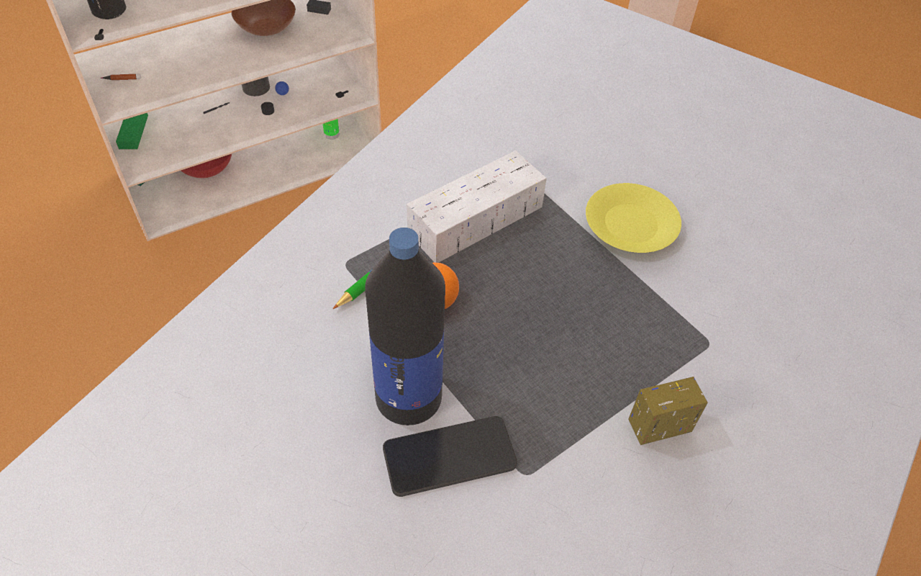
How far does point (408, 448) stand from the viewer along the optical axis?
99.9cm

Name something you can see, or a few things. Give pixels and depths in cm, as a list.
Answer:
- plate [633, 217]: 126.7 cm
- phone [448, 456]: 99.4 cm

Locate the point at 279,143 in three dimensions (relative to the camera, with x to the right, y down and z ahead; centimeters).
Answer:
(-56.6, -45.1, 249.7)

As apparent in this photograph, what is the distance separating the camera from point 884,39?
9.770 feet

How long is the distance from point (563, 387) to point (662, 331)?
17.8 cm

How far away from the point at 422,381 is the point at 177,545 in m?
0.339

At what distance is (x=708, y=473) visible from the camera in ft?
3.286

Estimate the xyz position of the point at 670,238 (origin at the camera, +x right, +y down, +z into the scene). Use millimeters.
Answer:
(322, -76, 1225)

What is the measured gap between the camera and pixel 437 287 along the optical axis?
859mm

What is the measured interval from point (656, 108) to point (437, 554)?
90.6 centimetres

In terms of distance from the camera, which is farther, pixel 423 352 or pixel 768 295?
pixel 768 295

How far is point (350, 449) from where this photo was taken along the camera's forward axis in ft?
3.296

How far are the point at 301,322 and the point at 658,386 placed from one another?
49.4 cm

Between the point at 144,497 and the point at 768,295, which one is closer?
the point at 144,497

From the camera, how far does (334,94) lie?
7.655 ft

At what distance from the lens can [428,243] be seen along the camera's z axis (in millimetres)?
1185

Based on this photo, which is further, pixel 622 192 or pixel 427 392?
pixel 622 192

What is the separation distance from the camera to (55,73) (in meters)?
2.682
